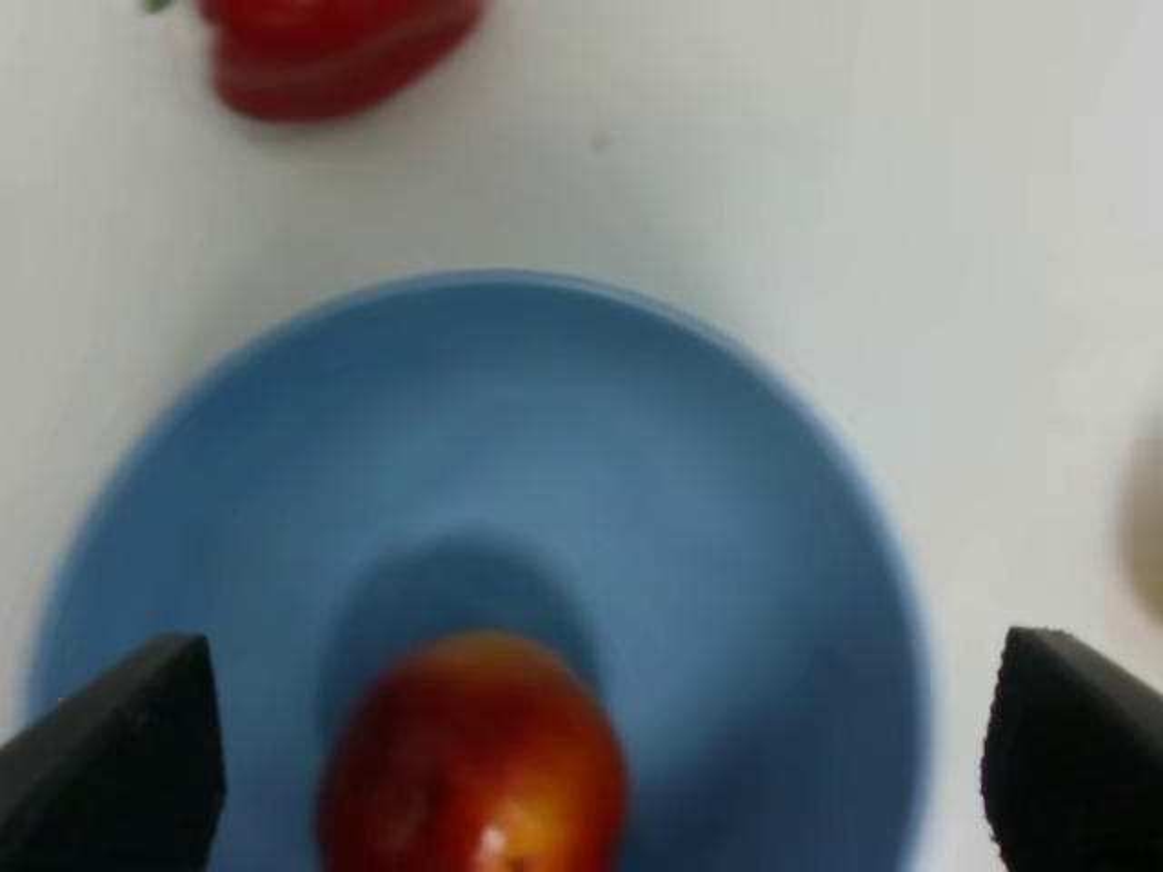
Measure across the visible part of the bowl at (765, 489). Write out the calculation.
True span ≈ 18.8 cm
Opposite edges: (64, 571), (900, 571)
Span in the image = 900 − 64 = 836 px
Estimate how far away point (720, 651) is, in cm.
30.3
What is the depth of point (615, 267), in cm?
33.7
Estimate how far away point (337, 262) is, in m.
0.345
